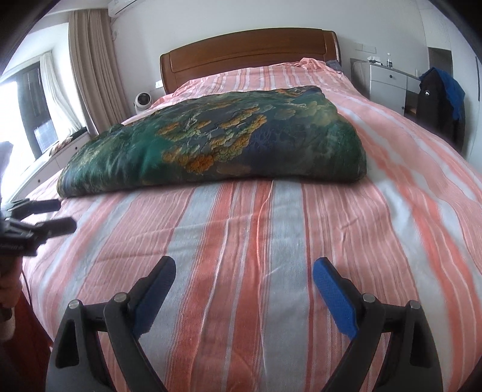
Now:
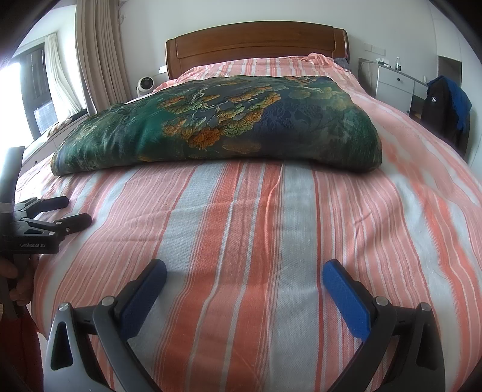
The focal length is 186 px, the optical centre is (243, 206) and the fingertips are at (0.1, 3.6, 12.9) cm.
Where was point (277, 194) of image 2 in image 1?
[267, 208]
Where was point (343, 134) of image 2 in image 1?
[327, 150]
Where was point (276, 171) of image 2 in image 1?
[266, 187]
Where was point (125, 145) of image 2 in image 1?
[129, 171]
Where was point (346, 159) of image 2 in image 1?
[331, 173]
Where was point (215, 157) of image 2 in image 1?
[211, 179]
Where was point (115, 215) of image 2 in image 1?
[122, 233]
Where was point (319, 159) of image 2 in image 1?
[306, 175]
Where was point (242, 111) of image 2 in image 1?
[232, 137]
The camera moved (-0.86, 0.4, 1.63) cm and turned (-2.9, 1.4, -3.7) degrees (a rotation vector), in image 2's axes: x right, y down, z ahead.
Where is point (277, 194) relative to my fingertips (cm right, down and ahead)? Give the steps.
Match in image 1: (267, 208)
Lens distortion: small
With the camera's turn undone = (267, 208) rotated by (2.9, -1.4, 3.7) degrees = (263, 200)
Parallax in x = 263 - 277 = -14 px
Pixels from centre = 263 - 243 = 20 px
Depth = (focal length * move right - pixels from centre * move ahead) / parallax = (186 * (-0.86) - 20 * 1.63) / (-14) = (-159.96 - 32.6) / (-14) = -192.56 / (-14) = 13.8 cm
Right of the camera = (x - centre x) * depth / focal length = (277 - 243) * 13.8 / 186 = 2.5 cm
Down from the camera = (y - centre y) * depth / focal length = (194 - 206) * 13.8 / 186 = -0.9 cm
From the fingertips = (right, down, depth) - fingertips = (2.5, -0.9, 13.8) - (0.1, 3.6, 12.9) = (2.4, -4.5, 0.9) cm
If I closed now, would that point be between the fingertips? no
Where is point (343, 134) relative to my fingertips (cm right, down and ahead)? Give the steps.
Match in image 1: (327, 150)
Lens distortion: too large to triangulate
Depth by eye ~ 13.3 cm
Right of the camera ~ 8.5 cm
Down from the camera ~ -6.1 cm
From the fingertips = (right, down, depth) - fingertips = (8.5, -6.1, 13.3) - (0.1, 3.6, 12.9) = (8.4, -9.7, 0.4) cm
If I closed now, would that point be between the fingertips? no
